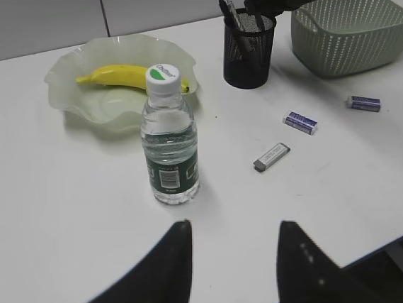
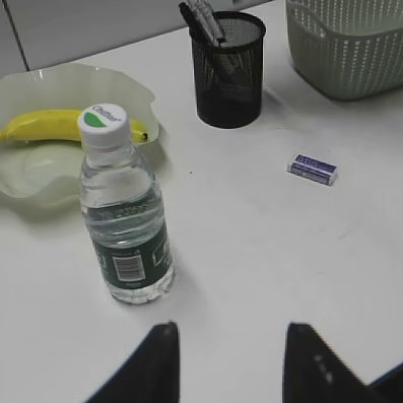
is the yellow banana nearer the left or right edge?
Left.
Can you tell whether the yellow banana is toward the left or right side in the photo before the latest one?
Left.
